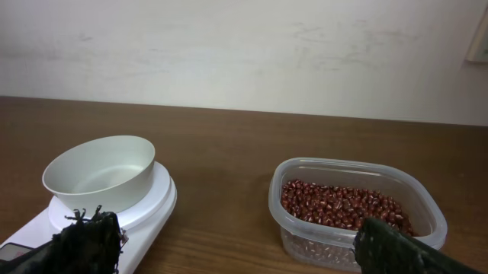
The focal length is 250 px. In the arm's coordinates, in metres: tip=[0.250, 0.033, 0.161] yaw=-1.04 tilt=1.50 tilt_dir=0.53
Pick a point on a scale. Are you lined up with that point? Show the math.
Scale: at (142, 219)
Where the gripper would land, going straight down: below the picture
Gap right in the picture ≈ -0.116 m
Gap up in the picture ≈ 0.135 m
Picture right, in the arm's axes = (cos(yaw), sin(yaw)) = (cos(-1.04), sin(-1.04)) = (0.506, -0.862)
Picture up, in the arm's axes = (-sin(yaw), cos(yaw)) = (0.862, 0.506)
Move = gap right × picture right + gap up × picture up = -0.116 × (0.506, -0.862) + 0.135 × (0.862, 0.506) = (0.058, 0.168) m
New position = tip + move = (0.250, 0.033) + (0.058, 0.168) = (0.308, 0.201) m
Length of the move = √(0.058² + 0.168²) = 0.178 m
Lined up (within 0.02 m)? 0.178 ≥ 0.02, so no
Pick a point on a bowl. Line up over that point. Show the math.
Bowl: at (97, 174)
Where the gripper would land, going straight down: below the picture
Gap right in the picture ≈ -0.199 m
Gap up in the picture ≈ 0.202 m
Picture right, in the arm's axes = (cos(yaw), sin(yaw)) = (cos(-1.04), sin(-1.04)) = (0.506, -0.862)
Picture up, in the arm's axes = (-sin(yaw), cos(yaw)) = (0.862, 0.506)
Move = gap right × picture right + gap up × picture up = -0.199 × (0.506, -0.862) + 0.202 × (0.862, 0.506) = (0.073, 0.274) m
New position = tip + move = (0.250, 0.033) + (0.073, 0.274) = (0.323, 0.307) m
Length of the move = √(0.073² + 0.274²) = 0.284 m
Lined up to begin with (within 0.02 m)? 0.284 ≥ 0.02, so no
